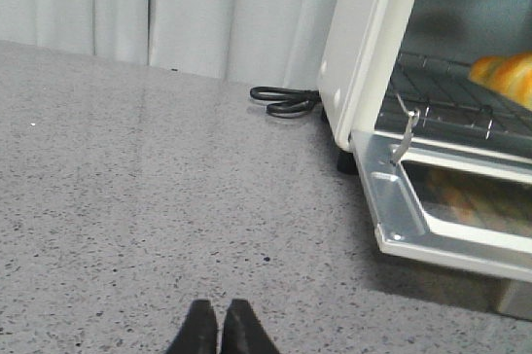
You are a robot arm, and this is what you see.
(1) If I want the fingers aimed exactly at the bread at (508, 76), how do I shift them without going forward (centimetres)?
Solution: right: 22.9 cm; up: 2.8 cm
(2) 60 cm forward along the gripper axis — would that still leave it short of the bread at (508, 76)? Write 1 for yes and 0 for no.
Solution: 0
